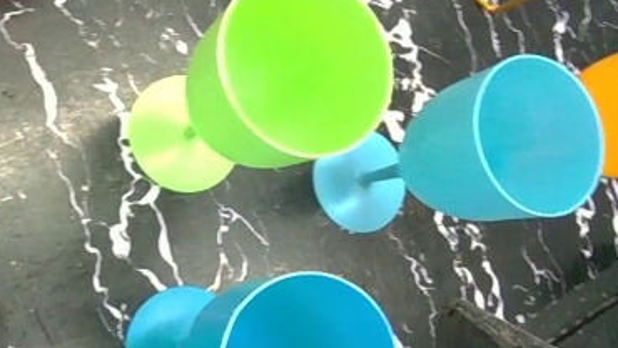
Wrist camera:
[request] Depth to the green cup, please. Give it in cm. A rough figure will do. Answer in JSON.
[reply] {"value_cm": 37}
[request] how wide the green cup is? Give it in cm. A rough figure will do. Answer in JSON.
[reply] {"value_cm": 7}
